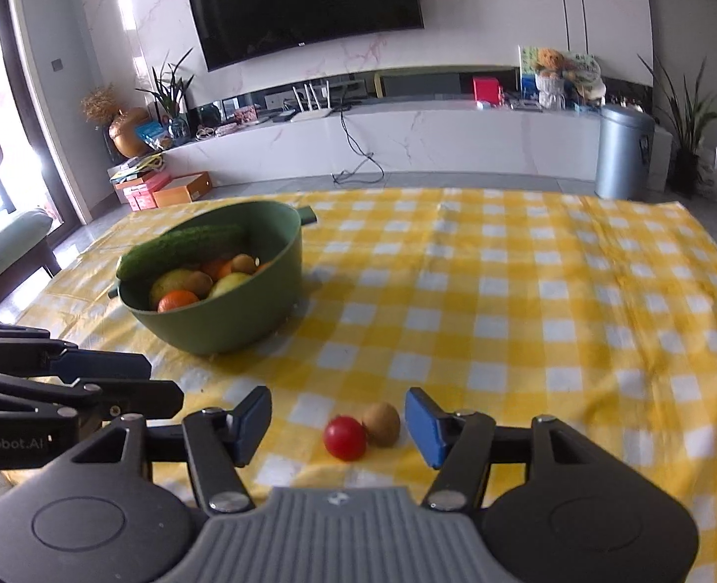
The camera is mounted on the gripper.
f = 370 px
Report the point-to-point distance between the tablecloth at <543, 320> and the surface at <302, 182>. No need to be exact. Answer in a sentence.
The 3D distance between the tablecloth at <543, 320> and the surface at <302, 182> comes to 1.69 metres.
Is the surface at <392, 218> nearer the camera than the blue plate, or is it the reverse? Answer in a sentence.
I'd need a view that shows the blue plate, and this one doesn't.
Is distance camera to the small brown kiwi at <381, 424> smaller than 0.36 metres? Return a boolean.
True
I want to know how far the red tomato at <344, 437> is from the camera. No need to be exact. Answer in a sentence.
The red tomato at <344, 437> is at a depth of 0.23 metres.
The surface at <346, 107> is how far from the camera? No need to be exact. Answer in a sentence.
In this image, the depth of the surface at <346, 107> is roughly 1.73 metres.
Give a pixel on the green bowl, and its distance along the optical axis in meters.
<226, 330>, 0.29 metres
